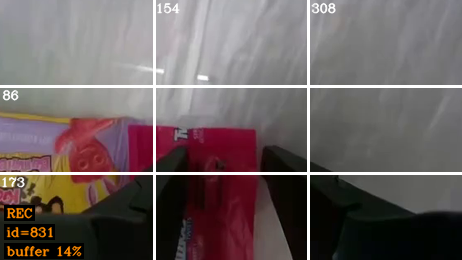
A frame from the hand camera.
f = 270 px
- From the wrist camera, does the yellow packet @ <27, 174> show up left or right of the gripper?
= left
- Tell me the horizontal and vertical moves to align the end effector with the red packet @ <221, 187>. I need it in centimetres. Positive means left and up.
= (0.3, -0.2)
